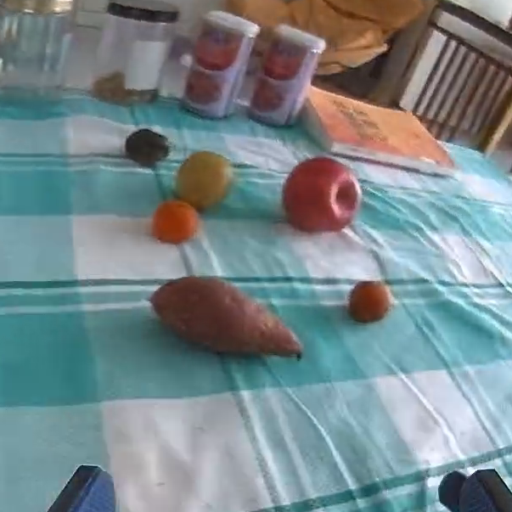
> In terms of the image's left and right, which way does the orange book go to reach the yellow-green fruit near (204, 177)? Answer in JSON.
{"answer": "left"}
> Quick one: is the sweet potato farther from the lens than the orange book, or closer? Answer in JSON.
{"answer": "closer"}
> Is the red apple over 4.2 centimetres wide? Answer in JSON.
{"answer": true}
